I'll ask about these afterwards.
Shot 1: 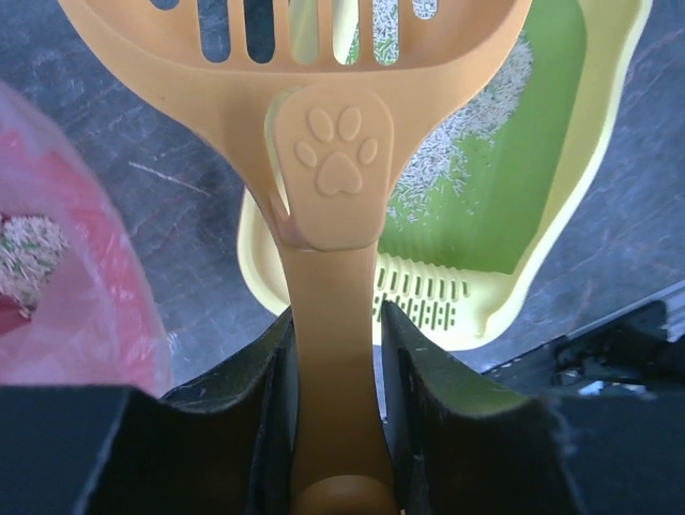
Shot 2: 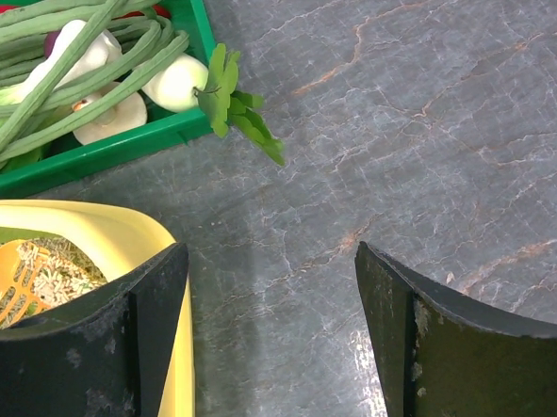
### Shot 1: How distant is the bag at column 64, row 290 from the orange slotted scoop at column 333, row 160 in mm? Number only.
235

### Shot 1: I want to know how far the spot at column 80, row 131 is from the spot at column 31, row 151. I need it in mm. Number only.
225

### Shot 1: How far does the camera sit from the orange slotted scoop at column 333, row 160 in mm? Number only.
88

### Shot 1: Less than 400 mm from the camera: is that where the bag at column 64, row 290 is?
Yes.

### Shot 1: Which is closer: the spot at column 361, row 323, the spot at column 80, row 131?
spot at column 361, row 323

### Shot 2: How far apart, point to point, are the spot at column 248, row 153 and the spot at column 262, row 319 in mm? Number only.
167

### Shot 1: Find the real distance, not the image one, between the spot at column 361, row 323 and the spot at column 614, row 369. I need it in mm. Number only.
572

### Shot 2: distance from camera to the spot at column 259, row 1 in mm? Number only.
431

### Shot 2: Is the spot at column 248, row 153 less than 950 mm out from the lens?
Yes.

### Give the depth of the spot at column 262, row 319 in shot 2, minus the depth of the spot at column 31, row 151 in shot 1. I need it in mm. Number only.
196

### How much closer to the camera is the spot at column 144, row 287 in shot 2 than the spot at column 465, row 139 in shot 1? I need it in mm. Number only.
348

